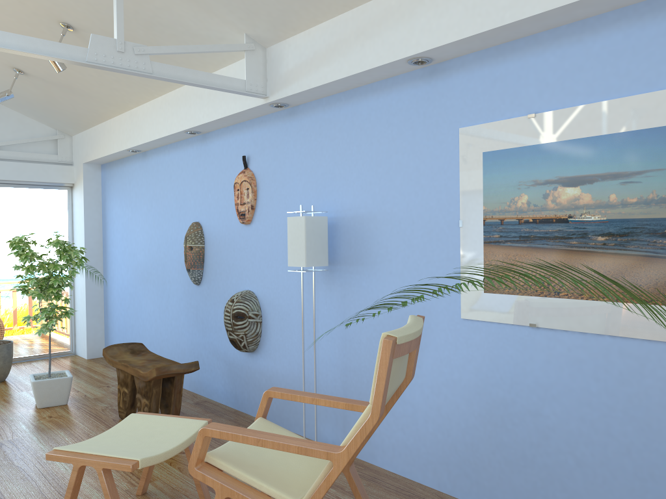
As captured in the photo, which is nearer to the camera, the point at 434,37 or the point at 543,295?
the point at 543,295

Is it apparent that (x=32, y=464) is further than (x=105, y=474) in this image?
Yes

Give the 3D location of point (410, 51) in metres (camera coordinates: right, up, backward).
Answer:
(0.38, 0.97, -2.81)

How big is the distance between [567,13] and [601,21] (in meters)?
0.14

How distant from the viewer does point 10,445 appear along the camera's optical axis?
375cm

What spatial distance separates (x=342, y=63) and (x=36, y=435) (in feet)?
10.5

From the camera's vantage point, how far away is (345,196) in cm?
348

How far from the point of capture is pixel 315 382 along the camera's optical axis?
3.54 meters

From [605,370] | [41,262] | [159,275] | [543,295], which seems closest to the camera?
[605,370]

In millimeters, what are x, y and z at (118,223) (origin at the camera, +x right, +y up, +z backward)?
(-2321, 277, -6228)

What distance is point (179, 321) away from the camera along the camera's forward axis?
17.0 feet

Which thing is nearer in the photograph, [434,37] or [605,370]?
[605,370]

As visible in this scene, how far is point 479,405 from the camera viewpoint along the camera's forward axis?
2.79 metres

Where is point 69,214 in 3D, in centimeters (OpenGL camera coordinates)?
(-308, 41, -674)

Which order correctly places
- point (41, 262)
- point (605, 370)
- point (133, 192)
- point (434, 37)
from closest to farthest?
point (605, 370) < point (434, 37) < point (41, 262) < point (133, 192)

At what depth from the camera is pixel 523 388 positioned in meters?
2.61

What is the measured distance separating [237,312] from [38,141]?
3.92 meters

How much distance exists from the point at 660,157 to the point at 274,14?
7.25 ft

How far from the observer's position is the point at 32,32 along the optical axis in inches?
173

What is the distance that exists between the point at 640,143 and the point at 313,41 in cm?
191

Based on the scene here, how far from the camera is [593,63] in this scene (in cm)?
234

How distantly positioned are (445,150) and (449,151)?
0.08 ft

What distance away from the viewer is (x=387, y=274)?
3226mm
